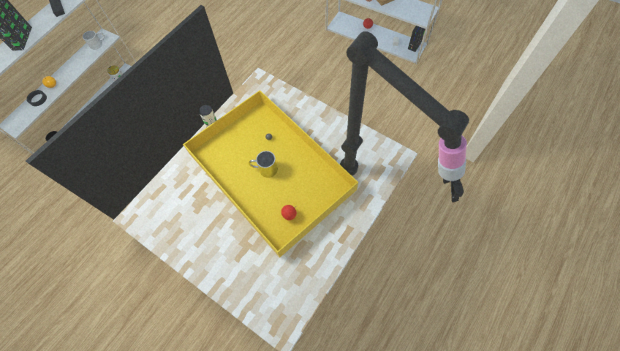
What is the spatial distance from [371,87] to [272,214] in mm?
1410

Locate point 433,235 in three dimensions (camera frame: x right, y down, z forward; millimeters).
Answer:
(681, 327, 2062)

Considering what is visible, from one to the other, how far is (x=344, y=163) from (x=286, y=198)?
0.268 meters

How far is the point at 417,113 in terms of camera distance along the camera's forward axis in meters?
2.412

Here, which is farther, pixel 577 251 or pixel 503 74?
pixel 503 74

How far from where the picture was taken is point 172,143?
1.967m

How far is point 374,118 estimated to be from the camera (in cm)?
240.5

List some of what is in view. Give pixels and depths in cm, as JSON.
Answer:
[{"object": "can", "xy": [207, 115], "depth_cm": 151.1}, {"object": "mug", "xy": [265, 161], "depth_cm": 154.2}]

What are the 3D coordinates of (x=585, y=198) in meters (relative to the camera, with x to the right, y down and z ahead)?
(1.560, 0.131, 2.127)

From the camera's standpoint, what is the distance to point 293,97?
66.79 inches

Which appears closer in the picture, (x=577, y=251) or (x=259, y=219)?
(x=259, y=219)

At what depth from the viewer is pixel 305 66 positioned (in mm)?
2612

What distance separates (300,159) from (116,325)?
1.305m

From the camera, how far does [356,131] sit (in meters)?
1.248

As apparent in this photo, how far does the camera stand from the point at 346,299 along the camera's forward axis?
1.929m

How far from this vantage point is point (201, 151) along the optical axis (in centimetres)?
158.4

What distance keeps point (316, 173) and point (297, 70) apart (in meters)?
1.297

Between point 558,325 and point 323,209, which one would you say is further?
point 558,325
